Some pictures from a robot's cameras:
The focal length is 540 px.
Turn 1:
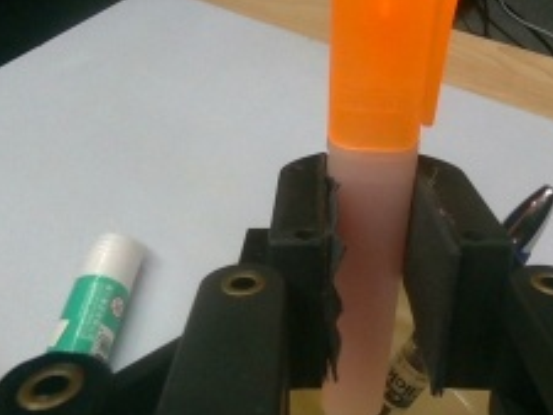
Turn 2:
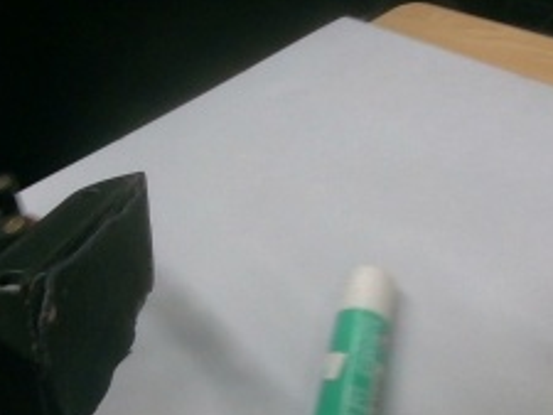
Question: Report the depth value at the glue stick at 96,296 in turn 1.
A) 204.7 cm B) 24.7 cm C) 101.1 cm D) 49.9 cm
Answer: B

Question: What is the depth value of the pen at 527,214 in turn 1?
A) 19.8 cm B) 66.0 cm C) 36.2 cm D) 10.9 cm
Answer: D

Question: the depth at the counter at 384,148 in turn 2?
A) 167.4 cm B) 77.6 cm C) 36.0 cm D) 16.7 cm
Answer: C

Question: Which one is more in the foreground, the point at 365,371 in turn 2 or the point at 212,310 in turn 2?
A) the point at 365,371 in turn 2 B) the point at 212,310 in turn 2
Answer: A

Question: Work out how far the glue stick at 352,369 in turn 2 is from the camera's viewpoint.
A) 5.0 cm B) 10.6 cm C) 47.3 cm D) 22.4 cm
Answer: D

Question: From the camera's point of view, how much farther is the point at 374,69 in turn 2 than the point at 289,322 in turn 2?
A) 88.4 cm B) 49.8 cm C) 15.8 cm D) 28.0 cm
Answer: C

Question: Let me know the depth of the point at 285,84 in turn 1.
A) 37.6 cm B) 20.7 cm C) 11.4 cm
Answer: A

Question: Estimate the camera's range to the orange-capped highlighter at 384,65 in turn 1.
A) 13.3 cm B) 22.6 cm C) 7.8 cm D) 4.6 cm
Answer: C

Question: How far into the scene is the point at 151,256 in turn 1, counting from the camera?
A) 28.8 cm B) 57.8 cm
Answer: A

